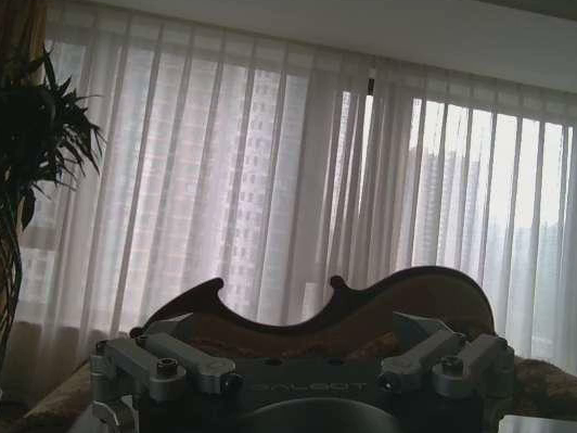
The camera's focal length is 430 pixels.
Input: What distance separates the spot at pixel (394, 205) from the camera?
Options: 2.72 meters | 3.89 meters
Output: 2.72 meters
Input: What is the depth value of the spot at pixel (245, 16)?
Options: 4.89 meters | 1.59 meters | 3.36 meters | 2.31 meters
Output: 2.31 meters
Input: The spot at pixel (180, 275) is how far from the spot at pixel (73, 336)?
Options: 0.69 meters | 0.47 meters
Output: 0.69 meters
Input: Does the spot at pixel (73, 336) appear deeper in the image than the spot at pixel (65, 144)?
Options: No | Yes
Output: Yes
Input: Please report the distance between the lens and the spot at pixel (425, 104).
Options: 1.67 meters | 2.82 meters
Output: 2.82 meters
